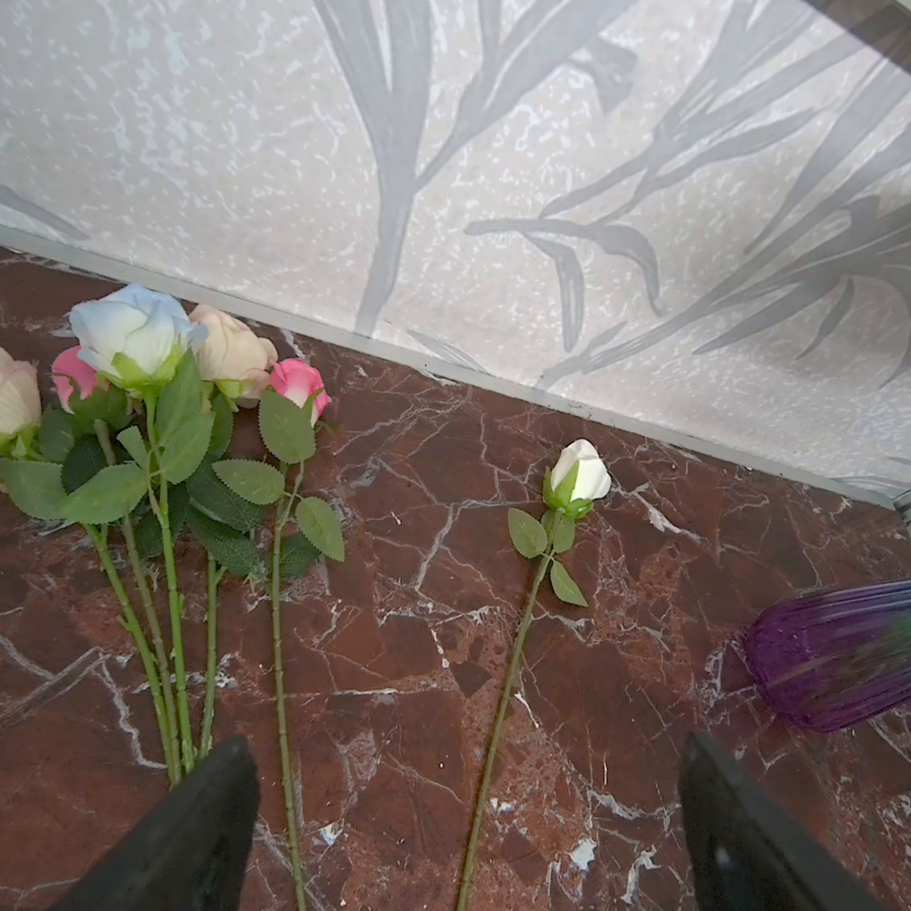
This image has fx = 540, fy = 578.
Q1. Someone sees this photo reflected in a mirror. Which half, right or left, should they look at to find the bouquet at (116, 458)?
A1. right

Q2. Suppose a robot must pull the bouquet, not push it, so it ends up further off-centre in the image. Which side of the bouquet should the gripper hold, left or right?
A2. left

